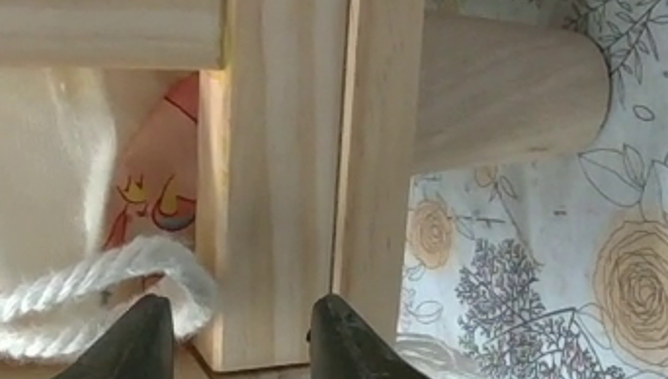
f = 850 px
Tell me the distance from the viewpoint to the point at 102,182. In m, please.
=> Close to 0.158 m.
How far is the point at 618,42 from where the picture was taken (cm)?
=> 23.9 cm.
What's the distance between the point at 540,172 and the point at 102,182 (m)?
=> About 0.155 m, straight-line.
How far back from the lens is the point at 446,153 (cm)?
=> I'd estimate 22.1 cm.
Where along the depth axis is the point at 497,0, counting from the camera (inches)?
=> I'd estimate 11.2 in.
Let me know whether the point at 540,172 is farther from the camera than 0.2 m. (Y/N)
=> Y
